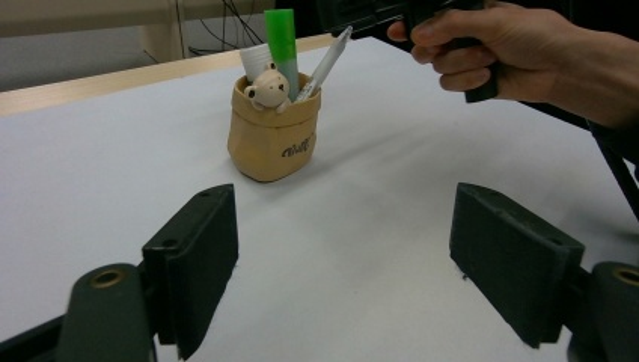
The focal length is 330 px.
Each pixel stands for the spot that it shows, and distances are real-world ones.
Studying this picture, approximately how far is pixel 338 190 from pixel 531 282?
238 millimetres

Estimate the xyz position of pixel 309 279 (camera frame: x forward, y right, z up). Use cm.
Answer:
(23.4, -0.7, -7.0)

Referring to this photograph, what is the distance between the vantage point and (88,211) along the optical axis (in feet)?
0.82

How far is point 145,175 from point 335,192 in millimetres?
171

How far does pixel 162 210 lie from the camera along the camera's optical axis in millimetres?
262

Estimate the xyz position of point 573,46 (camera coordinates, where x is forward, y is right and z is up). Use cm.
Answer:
(22.3, 17.4, 9.3)

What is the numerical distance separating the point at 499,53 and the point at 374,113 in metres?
0.20

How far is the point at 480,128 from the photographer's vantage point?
432 millimetres

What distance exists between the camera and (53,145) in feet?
0.99

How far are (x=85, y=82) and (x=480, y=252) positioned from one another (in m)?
0.52

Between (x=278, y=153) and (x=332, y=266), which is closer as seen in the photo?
(x=332, y=266)

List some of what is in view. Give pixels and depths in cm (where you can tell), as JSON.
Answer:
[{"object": "small bear", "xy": [265, 89], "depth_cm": 23.7}, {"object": "pen", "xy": [324, 64]}]

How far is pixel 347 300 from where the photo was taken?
22.5 centimetres

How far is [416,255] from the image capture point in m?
0.26

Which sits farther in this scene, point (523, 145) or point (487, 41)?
point (523, 145)

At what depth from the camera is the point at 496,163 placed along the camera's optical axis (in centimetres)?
37.7

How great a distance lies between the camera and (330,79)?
0.49m

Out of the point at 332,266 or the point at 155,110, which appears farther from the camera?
the point at 155,110
